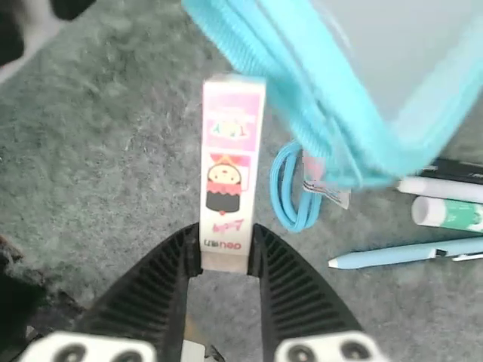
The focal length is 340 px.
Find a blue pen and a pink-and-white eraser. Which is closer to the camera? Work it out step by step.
Blue pen: pixel (465, 249), depth: about 24.4 cm
Pink-and-white eraser: pixel (234, 98), depth: about 10.3 cm
Compare the depths: 10.3 < 24.4
Closer to the camera: pink-and-white eraser
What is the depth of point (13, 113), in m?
0.213
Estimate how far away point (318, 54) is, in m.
0.124
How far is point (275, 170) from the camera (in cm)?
22.7
